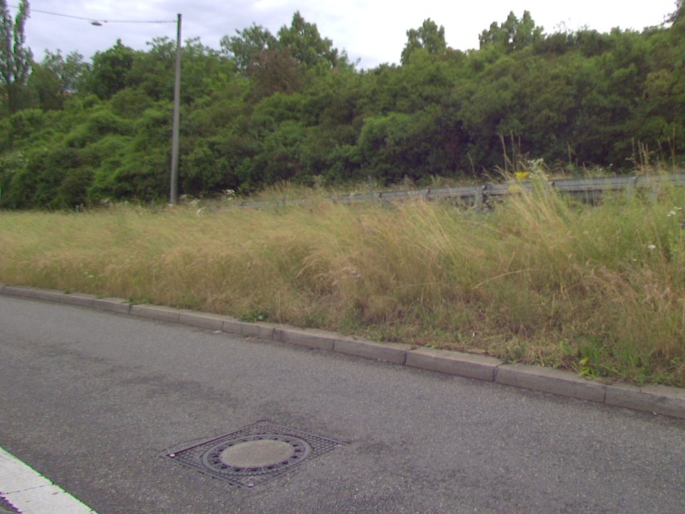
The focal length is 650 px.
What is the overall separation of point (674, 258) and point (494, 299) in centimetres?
190

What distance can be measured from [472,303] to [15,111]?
7384 centimetres

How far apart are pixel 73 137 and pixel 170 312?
45.5 m

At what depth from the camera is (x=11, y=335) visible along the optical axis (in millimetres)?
8507

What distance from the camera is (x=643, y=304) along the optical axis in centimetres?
507

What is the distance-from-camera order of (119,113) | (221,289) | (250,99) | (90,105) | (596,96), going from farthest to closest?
1. (90,105)
2. (119,113)
3. (250,99)
4. (596,96)
5. (221,289)

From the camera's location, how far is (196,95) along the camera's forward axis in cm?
5396

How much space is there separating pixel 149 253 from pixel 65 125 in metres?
52.9

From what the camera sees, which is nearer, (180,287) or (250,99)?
(180,287)

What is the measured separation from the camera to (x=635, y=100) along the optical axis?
73.8 ft

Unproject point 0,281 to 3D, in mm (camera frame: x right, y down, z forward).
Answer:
(-6798, 442, 13953)

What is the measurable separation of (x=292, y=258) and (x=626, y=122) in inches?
707

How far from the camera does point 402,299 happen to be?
7337 mm

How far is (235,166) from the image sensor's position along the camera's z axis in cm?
3538

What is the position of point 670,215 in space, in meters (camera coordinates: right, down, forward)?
(3.43, -0.41, 6.41)

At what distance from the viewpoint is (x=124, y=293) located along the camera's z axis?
11030mm

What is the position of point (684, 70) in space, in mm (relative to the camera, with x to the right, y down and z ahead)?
(12197, -6413, 21458)

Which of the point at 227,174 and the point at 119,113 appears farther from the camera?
the point at 119,113

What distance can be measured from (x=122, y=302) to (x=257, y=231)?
2266mm

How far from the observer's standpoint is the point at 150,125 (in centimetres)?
4503

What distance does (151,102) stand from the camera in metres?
56.2

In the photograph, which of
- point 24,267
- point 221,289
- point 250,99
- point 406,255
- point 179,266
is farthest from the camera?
point 250,99
